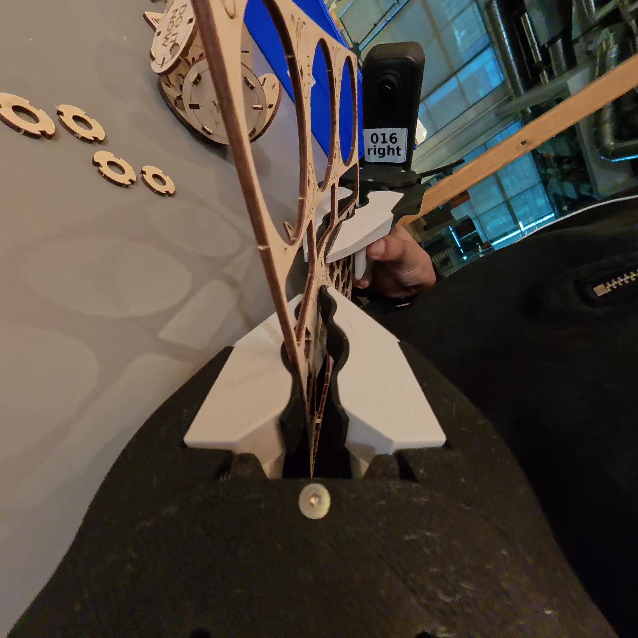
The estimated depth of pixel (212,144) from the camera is 8.3 in.
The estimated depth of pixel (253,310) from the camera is 6.8 in.
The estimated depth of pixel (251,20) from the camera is 15.7 in.
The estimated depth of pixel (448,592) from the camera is 1.6 in.
